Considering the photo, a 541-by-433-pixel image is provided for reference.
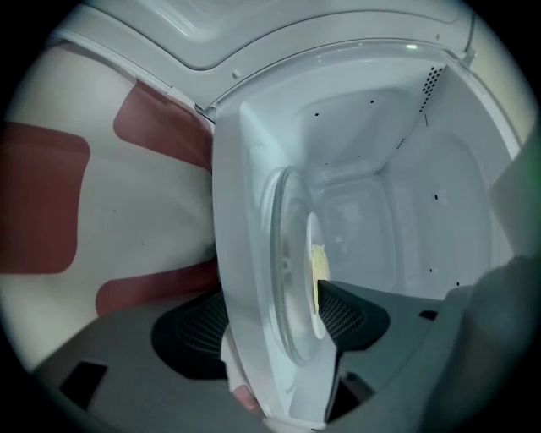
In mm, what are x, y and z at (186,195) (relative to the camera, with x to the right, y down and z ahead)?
(-60, -17, 80)

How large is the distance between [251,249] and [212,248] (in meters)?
0.04

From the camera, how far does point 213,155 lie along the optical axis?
0.268 feet

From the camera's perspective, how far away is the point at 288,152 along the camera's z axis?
150 mm

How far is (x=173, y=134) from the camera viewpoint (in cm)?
7.2

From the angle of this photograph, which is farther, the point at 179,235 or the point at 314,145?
the point at 314,145

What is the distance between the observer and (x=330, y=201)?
27.8cm

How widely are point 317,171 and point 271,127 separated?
0.15 m

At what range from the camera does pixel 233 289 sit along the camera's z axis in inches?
2.70

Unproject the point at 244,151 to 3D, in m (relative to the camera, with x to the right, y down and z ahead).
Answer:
(-0.017, -0.043, 0.075)

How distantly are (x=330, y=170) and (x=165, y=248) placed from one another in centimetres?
27.5

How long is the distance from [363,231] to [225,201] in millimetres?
287

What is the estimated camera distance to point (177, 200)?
0.07 meters

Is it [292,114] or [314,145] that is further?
[314,145]

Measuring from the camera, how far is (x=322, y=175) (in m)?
0.25

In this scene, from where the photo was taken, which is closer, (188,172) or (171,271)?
(171,271)

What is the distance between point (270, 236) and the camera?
0.261 feet
